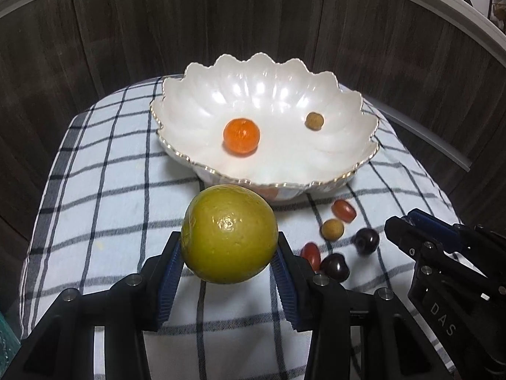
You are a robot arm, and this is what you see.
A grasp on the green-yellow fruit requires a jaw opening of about 0.042 m.
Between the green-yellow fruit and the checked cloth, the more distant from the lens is the checked cloth.
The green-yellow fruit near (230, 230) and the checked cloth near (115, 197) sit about 0.202 m from each other.
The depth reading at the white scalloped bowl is 0.274 m.
